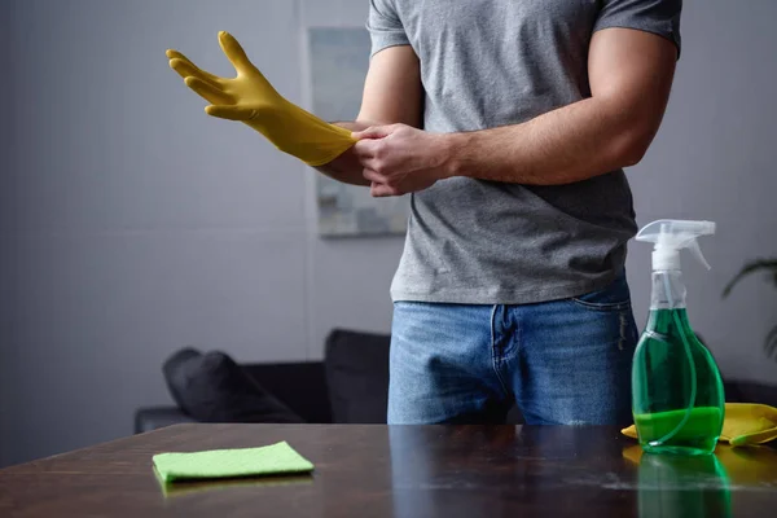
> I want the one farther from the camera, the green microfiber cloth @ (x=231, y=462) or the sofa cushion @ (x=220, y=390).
Probably the sofa cushion.
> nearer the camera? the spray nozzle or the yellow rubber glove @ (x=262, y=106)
The spray nozzle is nearer the lens.
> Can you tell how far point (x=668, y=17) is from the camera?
2.14 m from the camera.
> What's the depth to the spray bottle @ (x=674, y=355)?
About 1.60 m from the camera.
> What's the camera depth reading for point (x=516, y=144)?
About 2.09 m.
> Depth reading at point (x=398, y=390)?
Close to 2.12 m.
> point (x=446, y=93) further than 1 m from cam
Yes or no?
yes
